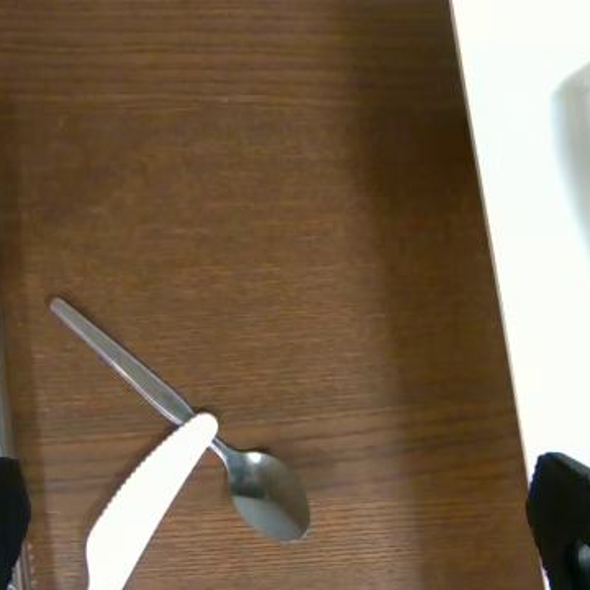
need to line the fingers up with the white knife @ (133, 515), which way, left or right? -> left
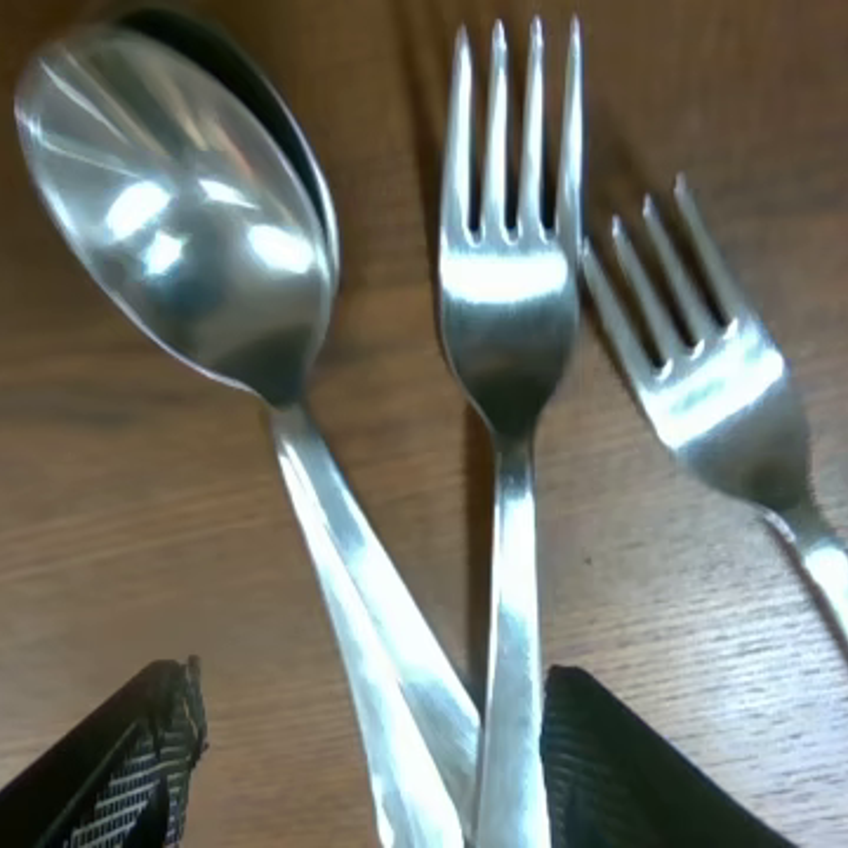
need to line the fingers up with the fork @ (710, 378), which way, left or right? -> right
